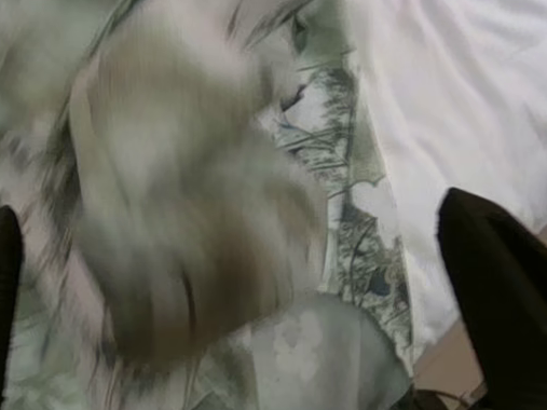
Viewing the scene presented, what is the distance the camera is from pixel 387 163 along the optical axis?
0.468 meters

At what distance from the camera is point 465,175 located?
512 mm

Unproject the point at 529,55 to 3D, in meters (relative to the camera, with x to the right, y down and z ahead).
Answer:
(0.186, -0.111, 0.568)

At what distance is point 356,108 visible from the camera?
0.433 meters

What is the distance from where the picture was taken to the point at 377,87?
47.9 cm

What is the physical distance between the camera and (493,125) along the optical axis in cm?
53.7

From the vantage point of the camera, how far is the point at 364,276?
15.13 inches

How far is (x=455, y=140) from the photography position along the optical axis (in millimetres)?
509

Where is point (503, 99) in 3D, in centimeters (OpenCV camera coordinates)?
(16.2, -7.5, 54.5)

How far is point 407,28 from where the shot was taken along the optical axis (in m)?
0.503

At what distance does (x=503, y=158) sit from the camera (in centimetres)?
54.2

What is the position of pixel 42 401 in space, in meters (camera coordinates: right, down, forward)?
(-0.114, 0.097, 0.328)
